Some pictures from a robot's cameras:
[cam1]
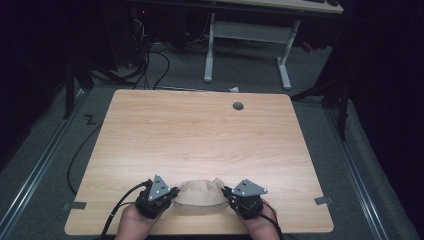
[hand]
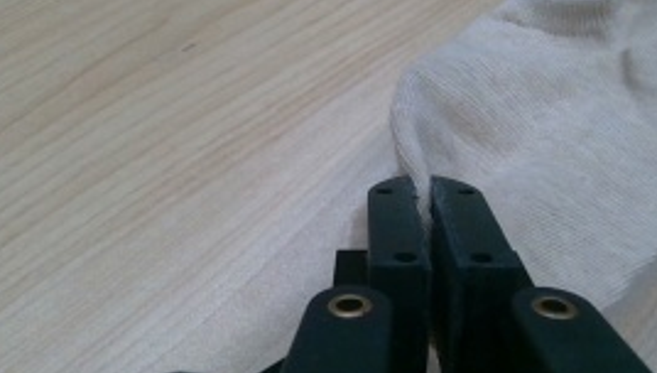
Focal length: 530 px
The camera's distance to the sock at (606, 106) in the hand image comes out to 14.3 cm.
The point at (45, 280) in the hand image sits 16.9 cm from the camera.
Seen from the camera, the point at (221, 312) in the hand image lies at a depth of 15.8 cm.
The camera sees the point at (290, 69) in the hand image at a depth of 20.9 cm.
